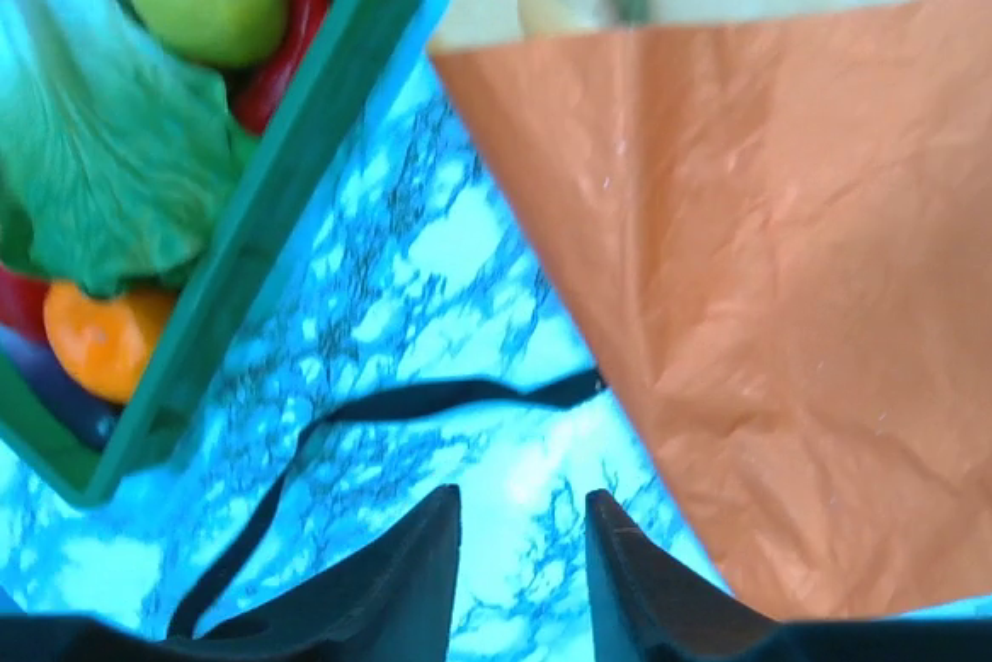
So is the orange paper at (x=817, y=307) left of the fingers, or right of them?
=> right
would 9 centimetres of forward travel leave the gripper short of the orange paper at (x=817, y=307)
(yes/no)
=> Yes
How much reach is still needed along the approach axis to get level with the green tray at (x=257, y=257)? Measure in centimeters. Leave out the unit.
=> 23.4
